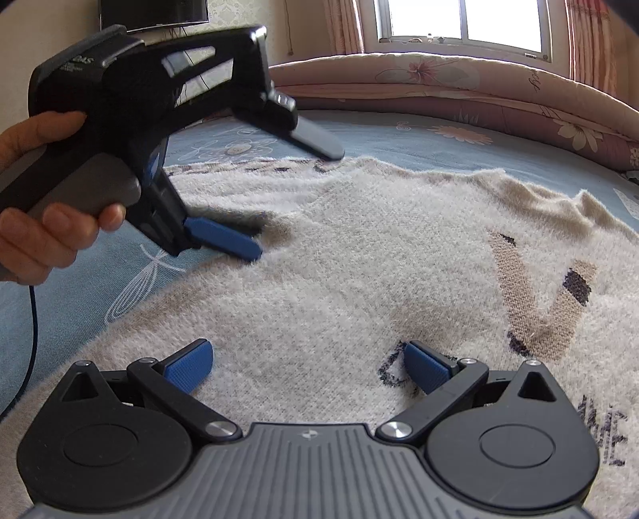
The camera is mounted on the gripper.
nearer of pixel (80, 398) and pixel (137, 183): Pixel (80, 398).
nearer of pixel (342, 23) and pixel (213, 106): Pixel (213, 106).
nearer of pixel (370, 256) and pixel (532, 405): Pixel (532, 405).
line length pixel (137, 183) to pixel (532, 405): 185 mm.
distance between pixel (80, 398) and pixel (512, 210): 333 mm.
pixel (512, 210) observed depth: 236 mm.
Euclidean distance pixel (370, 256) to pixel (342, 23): 2595 mm.
